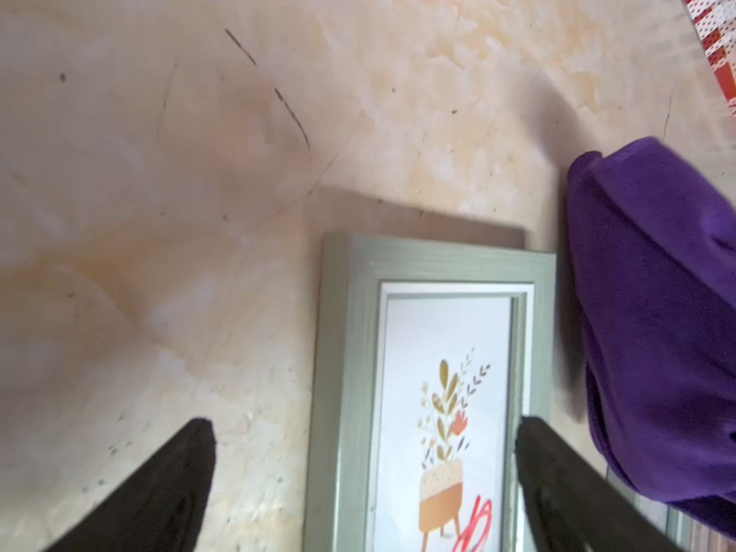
Where should a robot be, left or right of the limp purple cloth seen at (694, 326), to pull it away from the side edge of the picture it's nearest?

Left

To slide the red scribble seen at (488, 511) toward the centre of the photo, which side of it should you push on, right or left?

Right

